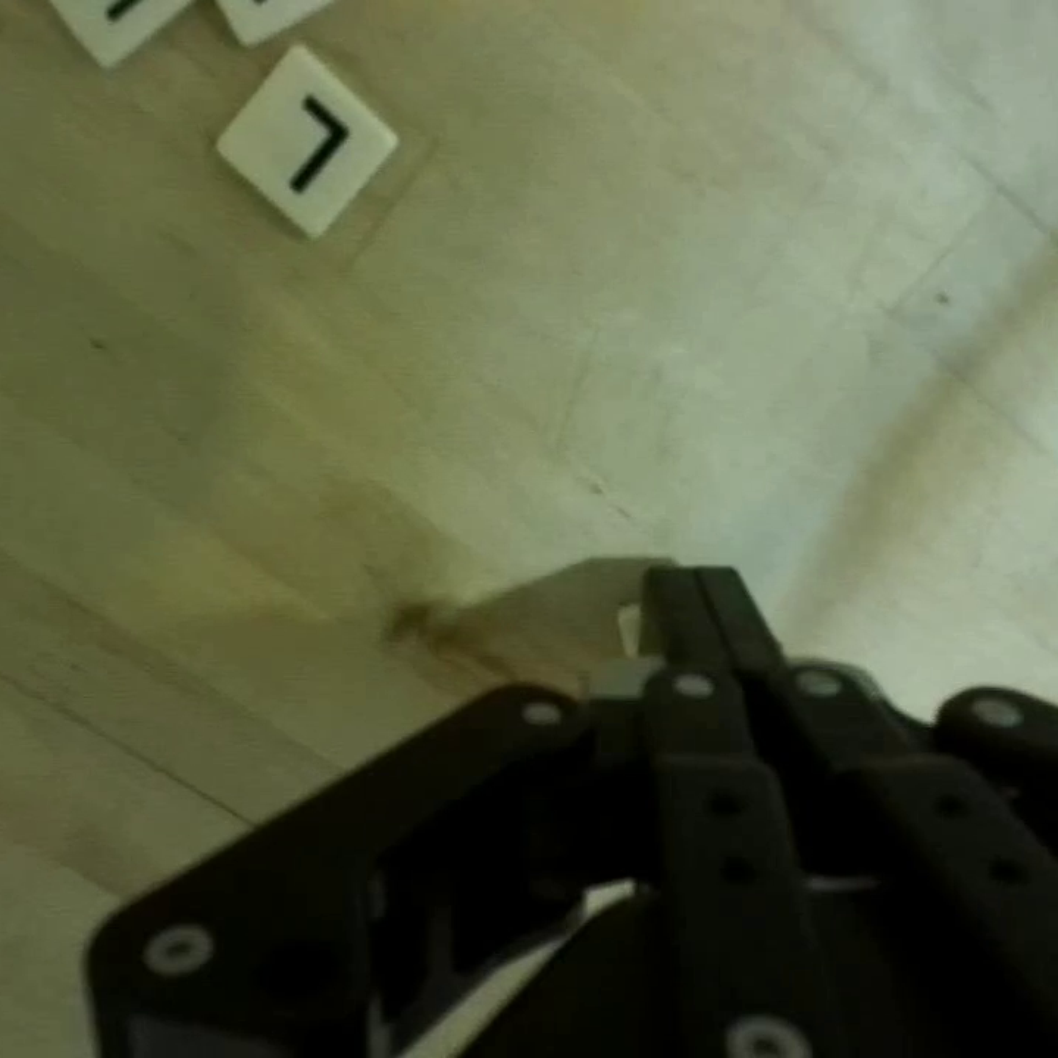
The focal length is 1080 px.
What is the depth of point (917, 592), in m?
0.18
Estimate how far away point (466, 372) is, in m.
0.17
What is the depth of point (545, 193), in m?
0.16
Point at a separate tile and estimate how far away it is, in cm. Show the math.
Location: (310, 141)
Edge pixels: (254, 95), (359, 189)
Span in pixels = √((359 - 254)² + (189 - 95)²) = 141 px
Physical span ≈ 1.9 cm
Depth = focal length · physical span / span in pixels = 1080 · 1.9 / 141 = 14.6 cm
